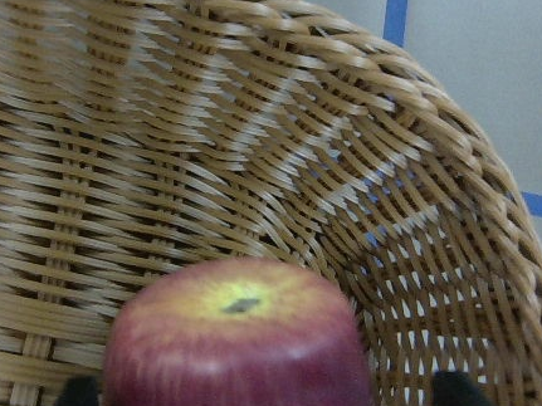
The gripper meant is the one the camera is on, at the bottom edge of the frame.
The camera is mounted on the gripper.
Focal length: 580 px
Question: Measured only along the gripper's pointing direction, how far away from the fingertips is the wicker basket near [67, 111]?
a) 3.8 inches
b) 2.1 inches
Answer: b)

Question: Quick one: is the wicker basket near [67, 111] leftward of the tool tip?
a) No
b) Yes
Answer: b)

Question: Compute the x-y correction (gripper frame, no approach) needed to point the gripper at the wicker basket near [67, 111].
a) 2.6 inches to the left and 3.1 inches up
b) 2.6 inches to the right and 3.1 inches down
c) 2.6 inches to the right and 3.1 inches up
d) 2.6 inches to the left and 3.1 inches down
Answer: a)

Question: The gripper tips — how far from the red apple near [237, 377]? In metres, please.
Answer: 0.008 metres.

